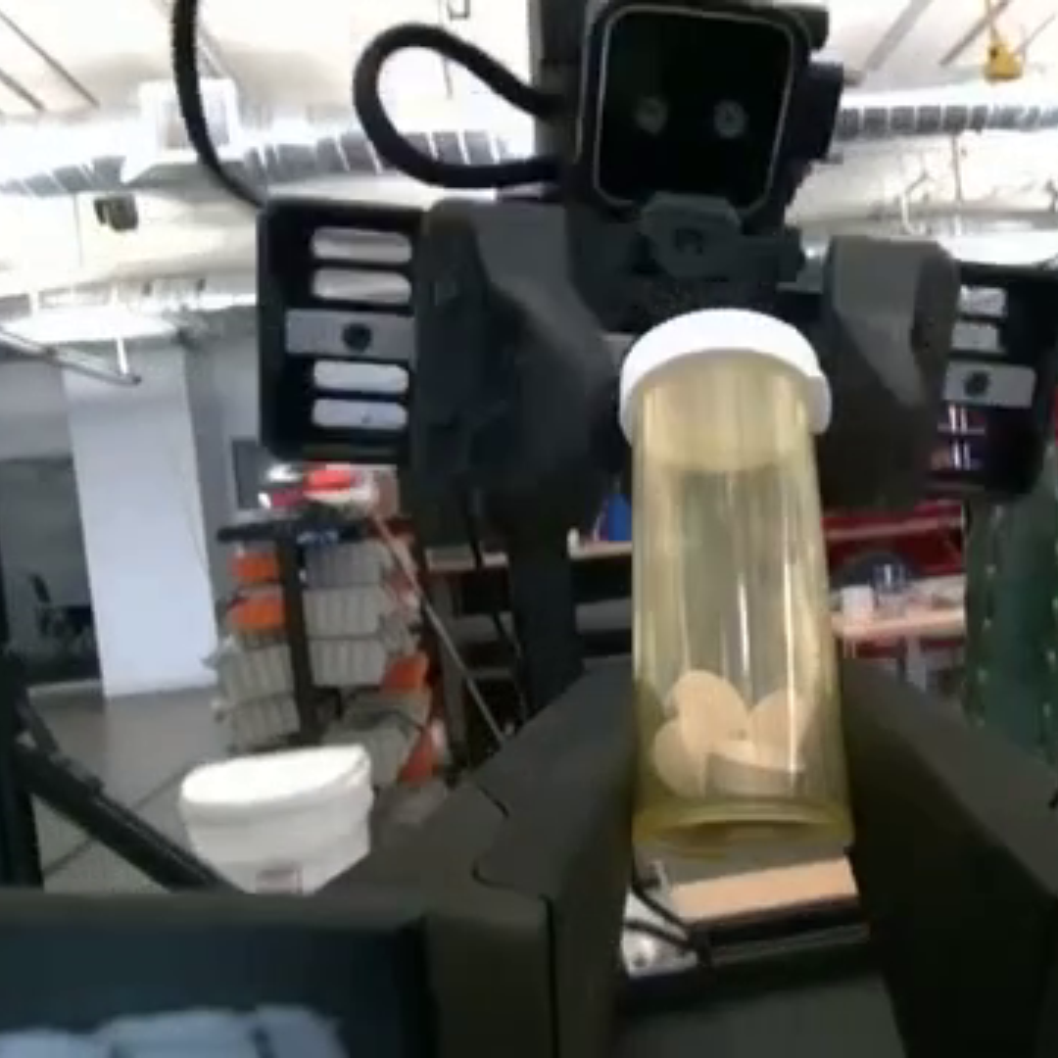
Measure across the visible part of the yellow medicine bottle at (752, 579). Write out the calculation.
True size ≈ 2.1 cm
Endpoints: (636, 584), (824, 577)
Size in the image = √((824 - 636)² + (584 - 577)²) = 188 px
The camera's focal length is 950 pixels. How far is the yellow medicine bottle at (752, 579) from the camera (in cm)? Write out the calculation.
Distance from the camera = focal length · true size / size in the image = 950 · 2.1 / 188 = 10.6 cm
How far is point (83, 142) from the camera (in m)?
3.578
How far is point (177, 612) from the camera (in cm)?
504.3
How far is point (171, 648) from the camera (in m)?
5.038
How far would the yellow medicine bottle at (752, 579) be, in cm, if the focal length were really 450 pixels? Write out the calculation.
Distance from the camera = focal length · true size / size in the image = 450 · 2.1 / 188 = 5.0 cm
